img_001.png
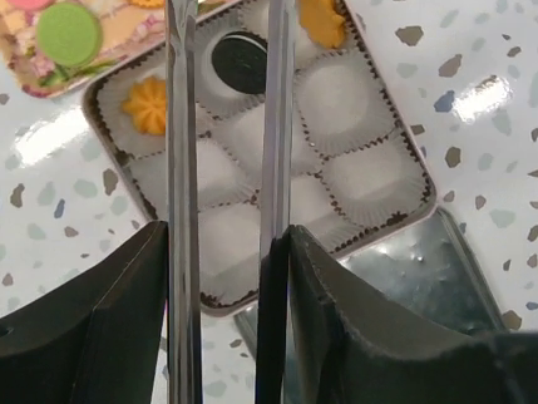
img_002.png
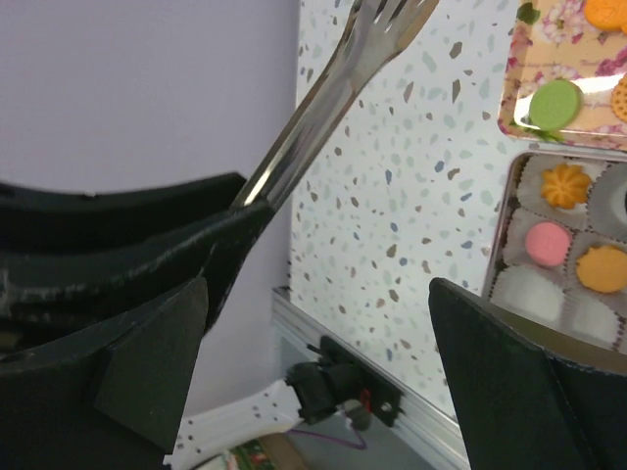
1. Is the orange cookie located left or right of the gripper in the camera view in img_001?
left
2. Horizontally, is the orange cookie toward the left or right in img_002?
right
